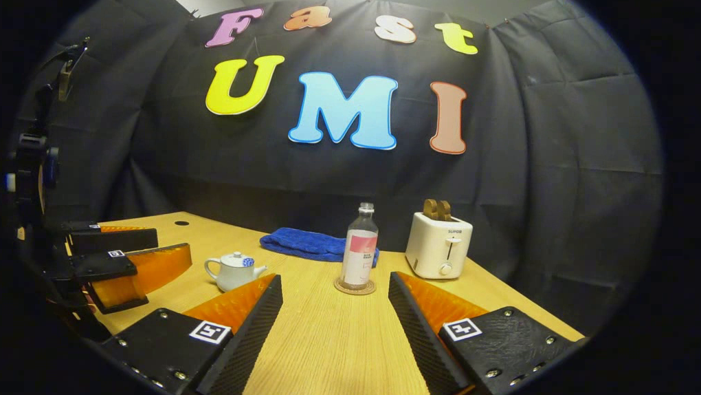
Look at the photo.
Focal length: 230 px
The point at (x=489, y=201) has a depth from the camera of 69 cm.
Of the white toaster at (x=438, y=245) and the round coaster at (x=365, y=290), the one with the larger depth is the white toaster.
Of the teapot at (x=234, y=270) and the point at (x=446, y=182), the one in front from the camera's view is the teapot at (x=234, y=270).
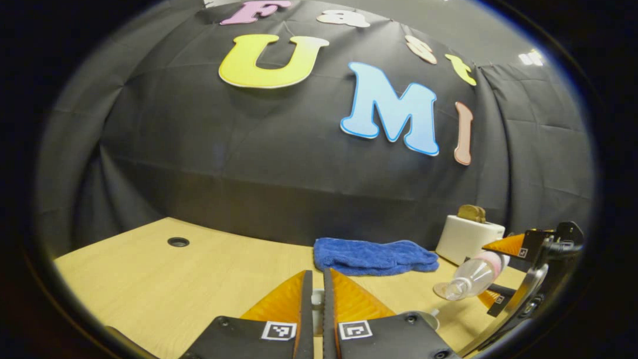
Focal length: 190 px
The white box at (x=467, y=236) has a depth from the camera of 42 cm.
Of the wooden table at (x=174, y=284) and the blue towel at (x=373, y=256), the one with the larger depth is the blue towel.
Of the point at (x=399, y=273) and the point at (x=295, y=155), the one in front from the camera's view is the point at (x=399, y=273).
